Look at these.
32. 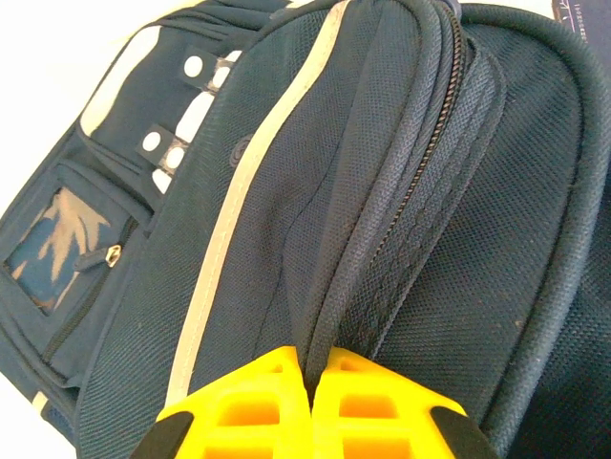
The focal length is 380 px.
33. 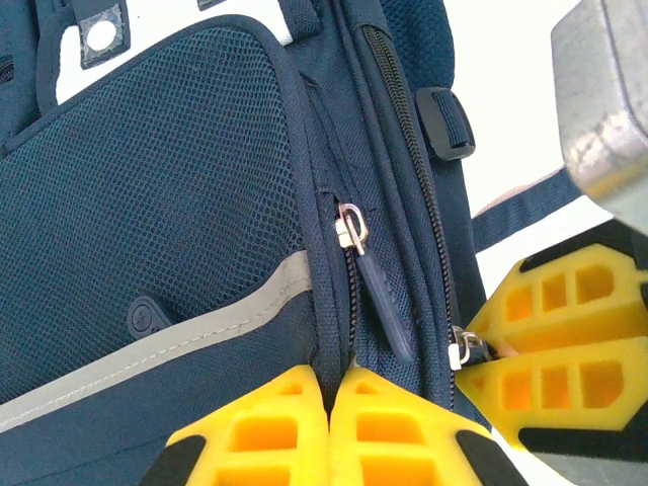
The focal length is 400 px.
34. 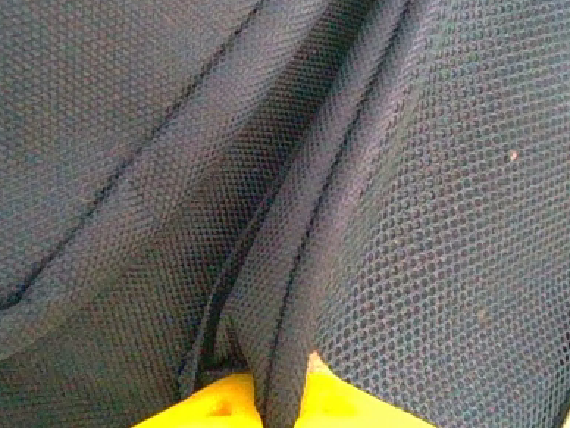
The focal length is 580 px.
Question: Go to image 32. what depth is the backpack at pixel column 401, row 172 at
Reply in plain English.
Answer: The backpack at pixel column 401, row 172 is at a depth of 8.0 centimeters.

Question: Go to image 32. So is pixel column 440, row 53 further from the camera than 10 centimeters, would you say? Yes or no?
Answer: No

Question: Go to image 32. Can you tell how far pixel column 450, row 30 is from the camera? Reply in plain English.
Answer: The distance between the lens and pixel column 450, row 30 is 8.6 centimeters.

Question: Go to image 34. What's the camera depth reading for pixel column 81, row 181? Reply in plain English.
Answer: Pixel column 81, row 181 is at a depth of 8.3 centimeters.

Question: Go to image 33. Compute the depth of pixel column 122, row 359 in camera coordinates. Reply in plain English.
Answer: Pixel column 122, row 359 is at a depth of 13.0 centimeters.

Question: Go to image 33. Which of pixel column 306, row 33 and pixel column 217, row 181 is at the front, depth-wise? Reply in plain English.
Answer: When pixel column 306, row 33 and pixel column 217, row 181 are compared by distance to the camera, the closer is pixel column 217, row 181.

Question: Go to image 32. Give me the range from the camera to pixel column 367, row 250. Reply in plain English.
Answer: From the lens, pixel column 367, row 250 is about 7.9 centimeters away.

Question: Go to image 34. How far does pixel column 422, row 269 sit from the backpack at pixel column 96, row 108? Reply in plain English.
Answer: The distance from the backpack at pixel column 96, row 108 to pixel column 422, row 269 is 6.1 centimeters.

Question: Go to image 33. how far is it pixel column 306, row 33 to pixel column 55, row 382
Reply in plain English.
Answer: distance from pixel column 306, row 33 to pixel column 55, row 382 is roughly 15.9 centimeters

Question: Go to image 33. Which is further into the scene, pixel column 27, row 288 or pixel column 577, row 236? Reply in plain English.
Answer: Comparing how far pixel column 27, row 288 and pixel column 577, row 236 are from the camera, the farther is pixel column 27, row 288.

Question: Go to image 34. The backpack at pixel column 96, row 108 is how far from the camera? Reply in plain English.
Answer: The backpack at pixel column 96, row 108 appears at a camera distance of 8.1 centimeters.

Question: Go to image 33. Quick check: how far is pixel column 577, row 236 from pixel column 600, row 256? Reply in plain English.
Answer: Measured in 3D, the distance from pixel column 577, row 236 to pixel column 600, row 256 is 1.2 centimeters.

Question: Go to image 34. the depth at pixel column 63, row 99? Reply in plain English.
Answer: The camera sees pixel column 63, row 99 at a depth of 7.9 centimeters.

